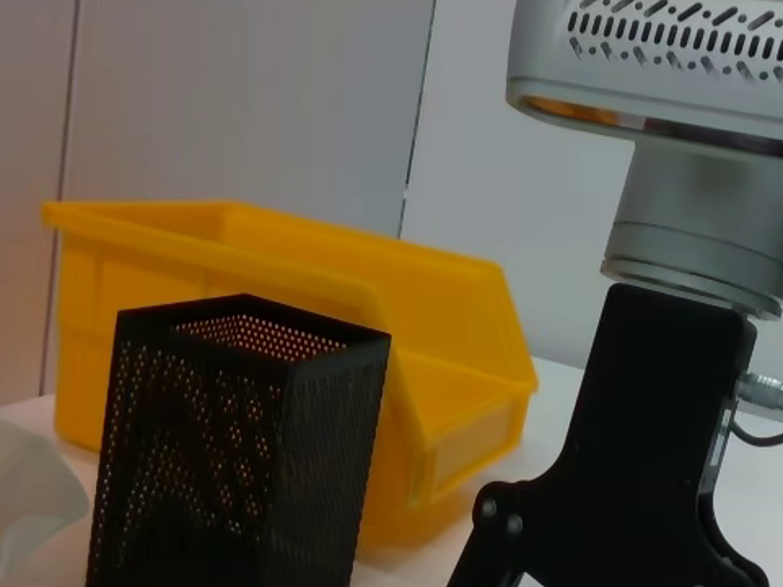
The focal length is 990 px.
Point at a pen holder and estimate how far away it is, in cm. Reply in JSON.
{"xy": [244, 408], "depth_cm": 32.8}
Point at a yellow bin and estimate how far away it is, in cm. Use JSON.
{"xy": [461, 373], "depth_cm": 55.1}
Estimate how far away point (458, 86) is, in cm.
92.0
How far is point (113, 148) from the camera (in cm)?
58.7
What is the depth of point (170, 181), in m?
0.638
